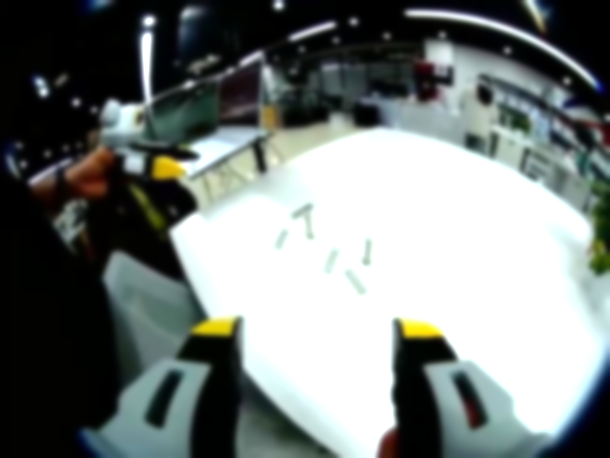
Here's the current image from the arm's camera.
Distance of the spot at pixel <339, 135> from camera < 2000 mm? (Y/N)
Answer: N
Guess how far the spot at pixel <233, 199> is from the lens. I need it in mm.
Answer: 553 mm
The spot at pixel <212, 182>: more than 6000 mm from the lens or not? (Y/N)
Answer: N
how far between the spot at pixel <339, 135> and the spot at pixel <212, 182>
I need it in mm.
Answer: 2525 mm
